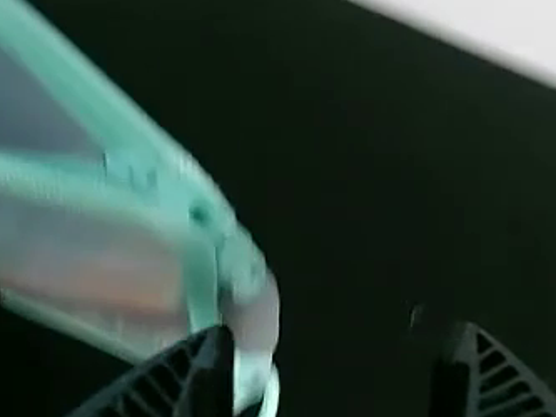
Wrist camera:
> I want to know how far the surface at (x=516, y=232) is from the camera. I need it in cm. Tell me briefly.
Maybe 41.4 cm.
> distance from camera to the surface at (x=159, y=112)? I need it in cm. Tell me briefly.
I'd say 41.9 cm.
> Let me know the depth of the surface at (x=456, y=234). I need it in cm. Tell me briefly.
Looks like 40.9 cm.
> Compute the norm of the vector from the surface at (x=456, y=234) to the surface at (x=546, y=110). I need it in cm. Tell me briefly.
Roughly 10.6 cm.
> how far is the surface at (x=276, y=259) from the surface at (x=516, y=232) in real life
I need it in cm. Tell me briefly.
That's roughly 13.5 cm.
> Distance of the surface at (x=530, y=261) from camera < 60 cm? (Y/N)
Y
